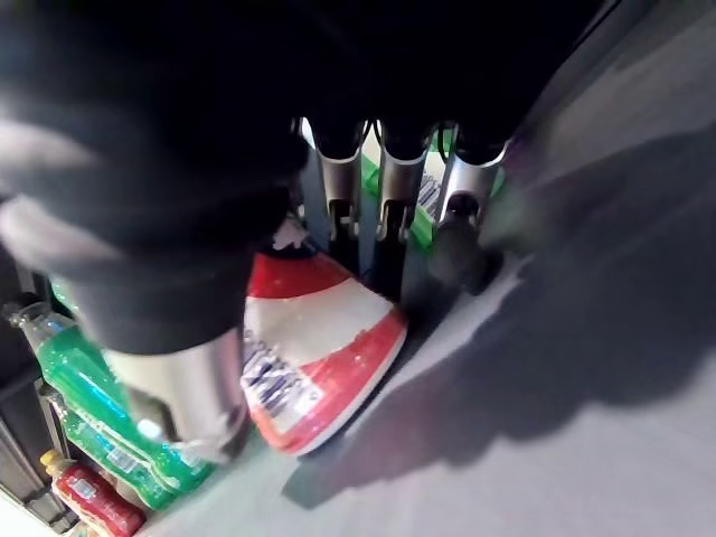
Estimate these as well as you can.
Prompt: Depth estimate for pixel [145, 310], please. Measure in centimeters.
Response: 6.5 centimeters

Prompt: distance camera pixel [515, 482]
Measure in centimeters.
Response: 6.6 centimeters

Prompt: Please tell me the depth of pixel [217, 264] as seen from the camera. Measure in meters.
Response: 0.065 meters

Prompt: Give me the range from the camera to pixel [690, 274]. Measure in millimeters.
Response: 66 millimeters

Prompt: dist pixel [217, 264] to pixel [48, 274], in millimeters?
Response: 29 millimeters

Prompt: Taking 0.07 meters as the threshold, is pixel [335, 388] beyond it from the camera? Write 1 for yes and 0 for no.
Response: 1

